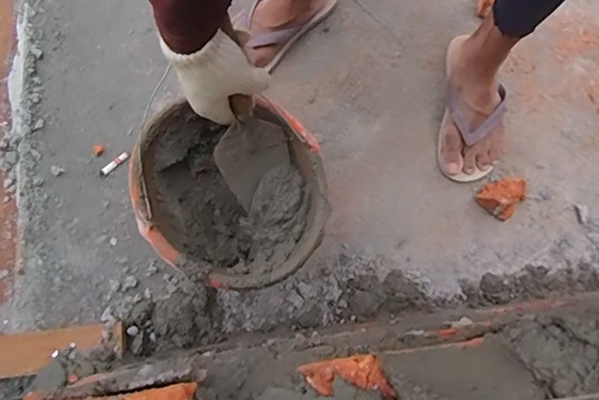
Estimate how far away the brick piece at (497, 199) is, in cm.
76.0
